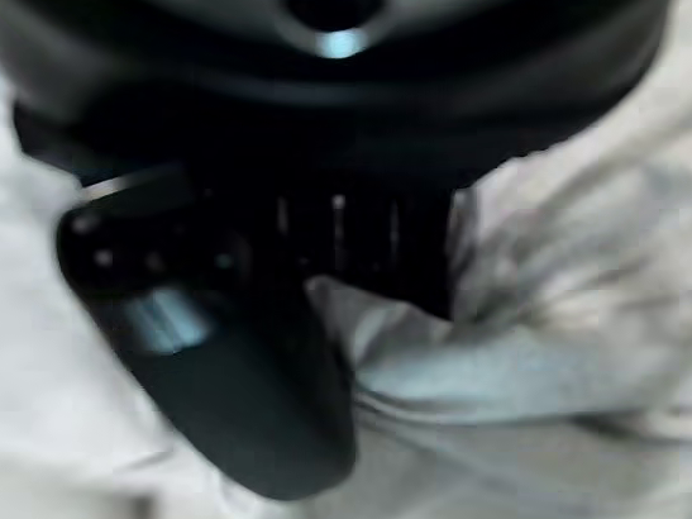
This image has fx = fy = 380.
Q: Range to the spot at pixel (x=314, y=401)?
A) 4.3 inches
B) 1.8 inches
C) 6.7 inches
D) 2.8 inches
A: D
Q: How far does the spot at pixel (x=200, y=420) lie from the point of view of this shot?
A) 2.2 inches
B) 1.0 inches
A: A
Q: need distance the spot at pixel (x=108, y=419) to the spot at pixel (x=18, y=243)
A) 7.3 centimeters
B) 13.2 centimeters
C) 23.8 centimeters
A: A
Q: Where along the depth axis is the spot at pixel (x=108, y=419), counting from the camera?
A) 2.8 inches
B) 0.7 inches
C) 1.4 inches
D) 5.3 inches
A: D
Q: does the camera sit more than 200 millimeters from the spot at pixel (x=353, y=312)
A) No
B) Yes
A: A
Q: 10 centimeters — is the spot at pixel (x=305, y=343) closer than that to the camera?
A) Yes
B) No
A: A
